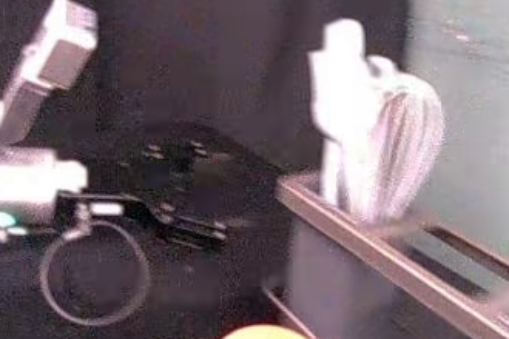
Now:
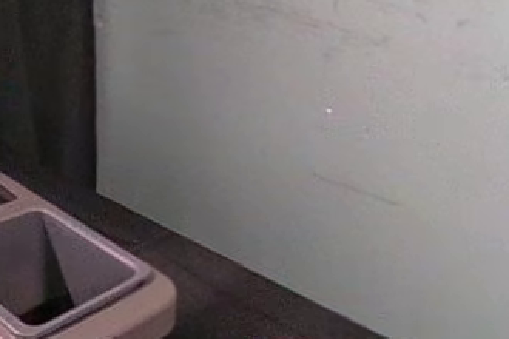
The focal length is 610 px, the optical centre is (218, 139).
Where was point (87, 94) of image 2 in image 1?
hidden
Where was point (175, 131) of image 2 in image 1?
[475, 205]
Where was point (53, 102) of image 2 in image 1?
hidden
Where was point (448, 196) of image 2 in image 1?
out of view
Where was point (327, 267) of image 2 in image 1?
out of view
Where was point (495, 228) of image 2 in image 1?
out of view
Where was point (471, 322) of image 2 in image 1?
out of view
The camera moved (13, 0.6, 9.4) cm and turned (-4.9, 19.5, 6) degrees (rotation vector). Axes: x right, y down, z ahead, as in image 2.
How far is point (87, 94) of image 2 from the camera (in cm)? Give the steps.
In image 1: hidden, so can't triangulate
Estimated depth ≈ 96.2 cm
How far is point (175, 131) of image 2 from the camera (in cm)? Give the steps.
In image 1: (475, 205)
Lens distortion: small
With the camera's turn undone = (475, 205) rotated by (4.9, -19.5, -6) degrees = (256, 135)
Parallax in x = 256 − 175 = 81 px
Pixels from centre = 256 − 218 = 38 px
Depth = (focal length × move right − pixels from centre × move ahead) ÷ parallax = (610 × 13 − 38 × 9.4) ÷ 81 = (7930 − 357.2) ÷ 81 = 7572.8 ÷ 81 = 93.5 cm
